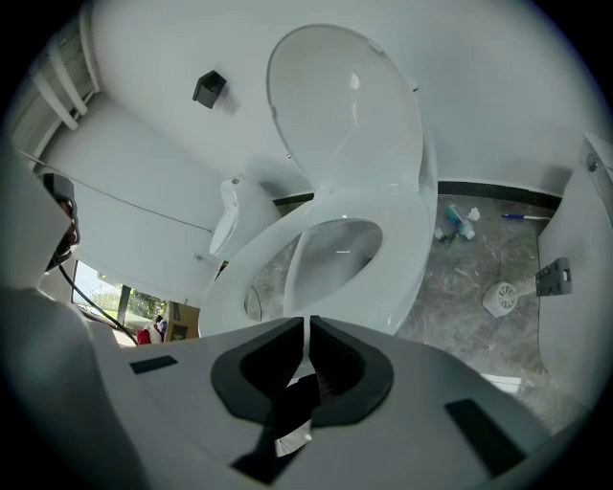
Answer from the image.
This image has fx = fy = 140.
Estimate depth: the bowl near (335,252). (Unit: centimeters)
45.6cm.
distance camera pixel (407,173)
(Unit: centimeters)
26.9cm.
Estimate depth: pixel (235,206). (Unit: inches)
39.7in.
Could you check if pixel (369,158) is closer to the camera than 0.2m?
No.
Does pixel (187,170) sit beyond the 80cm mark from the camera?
Yes.
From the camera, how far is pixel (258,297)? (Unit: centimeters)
107.3cm.
